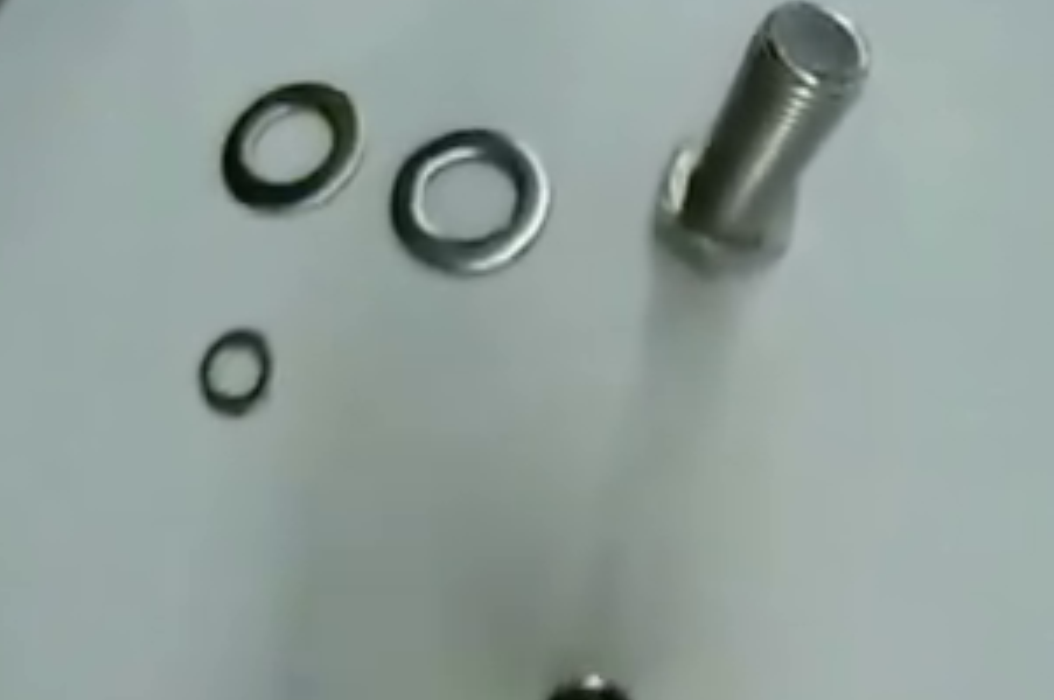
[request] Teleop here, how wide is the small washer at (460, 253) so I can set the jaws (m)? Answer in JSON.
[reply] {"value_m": 0.035}
